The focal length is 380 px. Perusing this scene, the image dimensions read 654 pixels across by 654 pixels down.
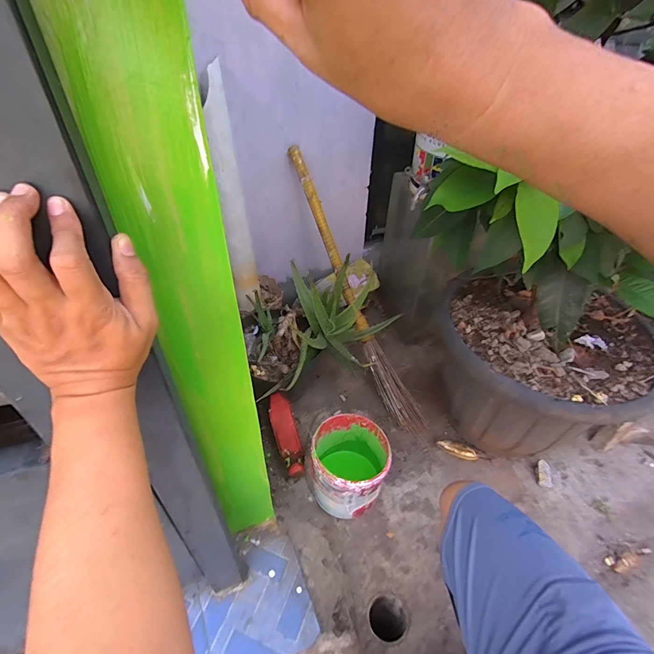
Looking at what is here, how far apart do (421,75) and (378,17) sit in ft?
0.086

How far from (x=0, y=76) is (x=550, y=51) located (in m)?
0.270

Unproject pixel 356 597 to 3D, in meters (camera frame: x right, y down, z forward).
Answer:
(0.063, 0.587, 0.814)

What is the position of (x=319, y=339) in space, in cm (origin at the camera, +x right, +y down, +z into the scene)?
(-2.1, 3.4, 103.1)

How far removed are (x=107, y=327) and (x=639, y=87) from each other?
0.322m

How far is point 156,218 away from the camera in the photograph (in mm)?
353

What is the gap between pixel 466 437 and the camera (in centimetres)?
105.2

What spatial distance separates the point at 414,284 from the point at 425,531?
2.328 feet

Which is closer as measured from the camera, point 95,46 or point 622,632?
point 95,46

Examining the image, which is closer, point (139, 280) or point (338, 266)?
point (139, 280)

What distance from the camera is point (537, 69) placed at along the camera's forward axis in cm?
15.3

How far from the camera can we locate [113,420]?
273 mm

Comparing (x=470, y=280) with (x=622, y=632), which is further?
(x=470, y=280)

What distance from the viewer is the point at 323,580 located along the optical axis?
786mm

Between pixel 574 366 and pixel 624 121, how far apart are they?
80.1 cm

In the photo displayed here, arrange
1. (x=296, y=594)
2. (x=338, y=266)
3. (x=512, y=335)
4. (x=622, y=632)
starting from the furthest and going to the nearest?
(x=338, y=266) > (x=512, y=335) > (x=296, y=594) > (x=622, y=632)

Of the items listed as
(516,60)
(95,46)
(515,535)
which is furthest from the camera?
(515,535)

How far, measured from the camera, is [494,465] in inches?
40.16

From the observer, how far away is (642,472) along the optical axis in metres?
1.030

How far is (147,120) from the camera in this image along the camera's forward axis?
0.305 m

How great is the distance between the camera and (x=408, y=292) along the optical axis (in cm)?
127.3

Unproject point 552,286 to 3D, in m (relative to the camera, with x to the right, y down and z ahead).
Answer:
(0.373, -0.067, 0.621)

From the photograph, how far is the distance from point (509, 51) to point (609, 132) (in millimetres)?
57
